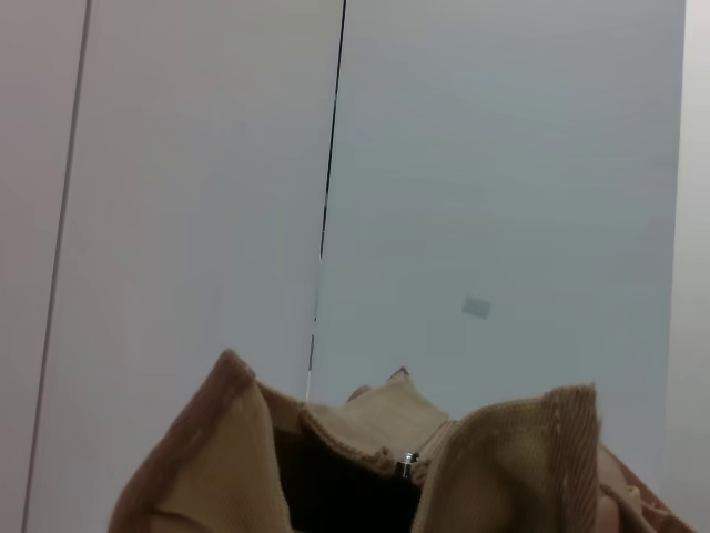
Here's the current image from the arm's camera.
Q1. Report the depth value at the surface at <132, 275>. Give it in millimeters.
A1. 529 millimeters

Q2. Which has the lower depth value, the surface at <148, 41> or the surface at <482, 257>?
A2. the surface at <148, 41>

Q3. the depth at the surface at <681, 482> (millimeters)?
A3. 1464 millimeters

Q4. Tell me the distance from the viewpoint to the surface at <529, 304>. Give it in millimeters.
A4. 746 millimeters

